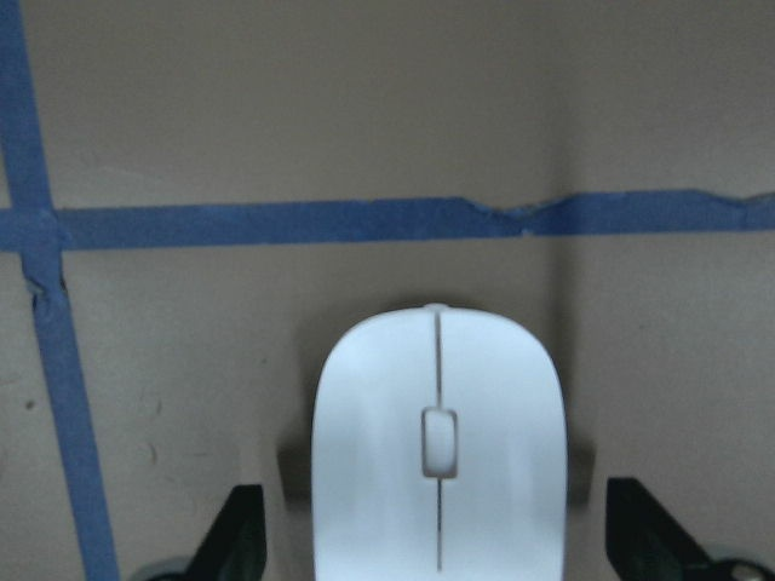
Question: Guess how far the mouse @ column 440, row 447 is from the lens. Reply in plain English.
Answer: 0.123 m or so.

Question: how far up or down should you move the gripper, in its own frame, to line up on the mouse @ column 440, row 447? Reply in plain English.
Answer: Looks like 0.028 m up.

